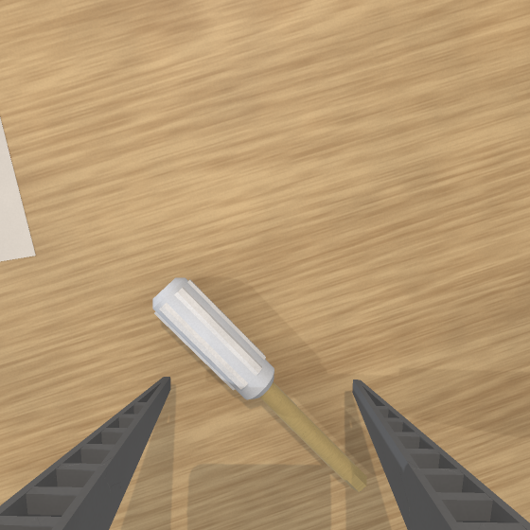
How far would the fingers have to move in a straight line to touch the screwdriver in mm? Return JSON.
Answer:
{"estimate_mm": 15}
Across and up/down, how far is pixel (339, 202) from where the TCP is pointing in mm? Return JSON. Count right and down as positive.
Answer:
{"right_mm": 38, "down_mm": -84}
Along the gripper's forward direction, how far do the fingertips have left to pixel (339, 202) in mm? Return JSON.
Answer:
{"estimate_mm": 20}
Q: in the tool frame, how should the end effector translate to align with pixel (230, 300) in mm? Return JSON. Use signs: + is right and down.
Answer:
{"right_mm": -15, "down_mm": -36}
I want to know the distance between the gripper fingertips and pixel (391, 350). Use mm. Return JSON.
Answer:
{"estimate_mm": 71}
